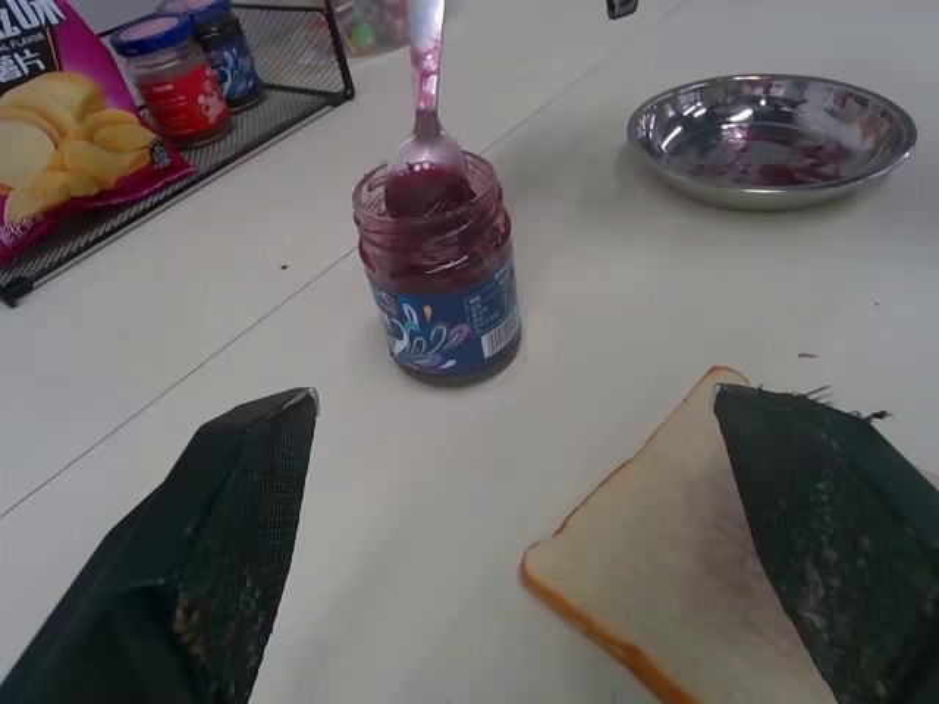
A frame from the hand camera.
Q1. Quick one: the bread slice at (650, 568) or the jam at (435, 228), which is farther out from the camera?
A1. jam

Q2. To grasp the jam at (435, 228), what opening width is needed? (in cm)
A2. 5.2

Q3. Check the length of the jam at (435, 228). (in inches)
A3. 3.3

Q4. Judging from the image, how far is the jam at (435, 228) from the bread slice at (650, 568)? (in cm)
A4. 12.2

